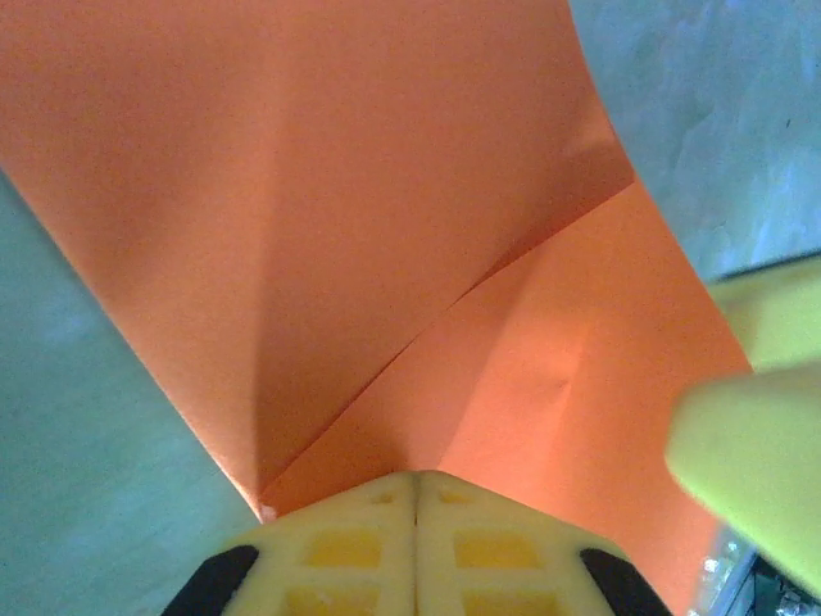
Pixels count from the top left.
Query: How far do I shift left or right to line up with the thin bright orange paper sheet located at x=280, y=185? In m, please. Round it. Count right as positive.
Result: -0.02
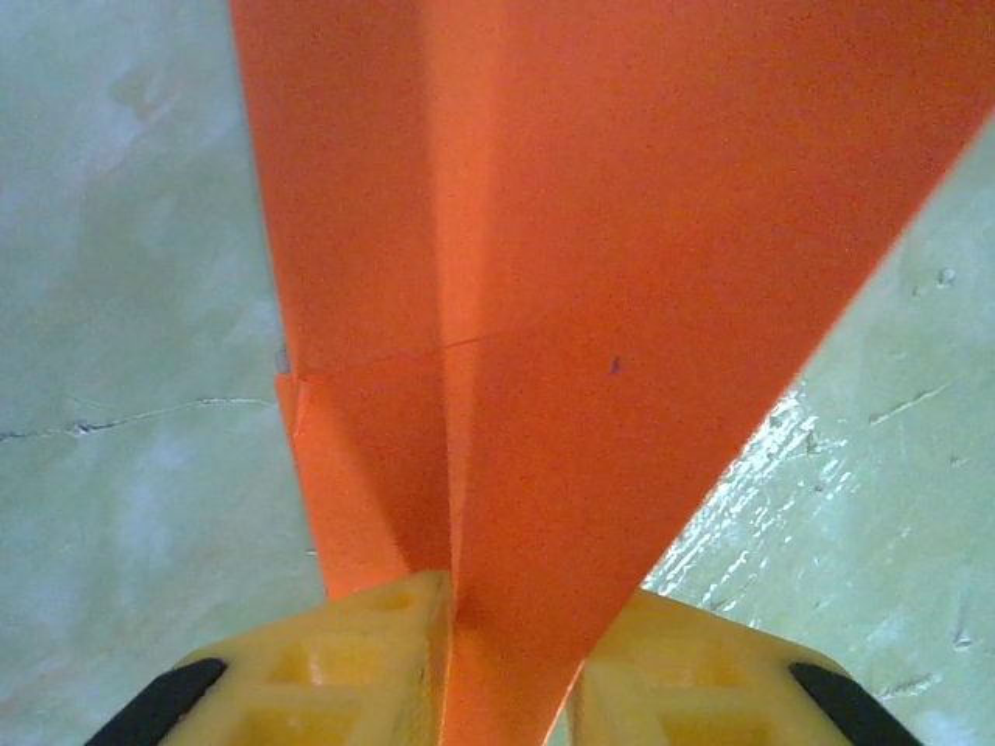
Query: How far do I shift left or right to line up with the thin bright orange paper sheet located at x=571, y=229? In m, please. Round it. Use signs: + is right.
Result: +0.01
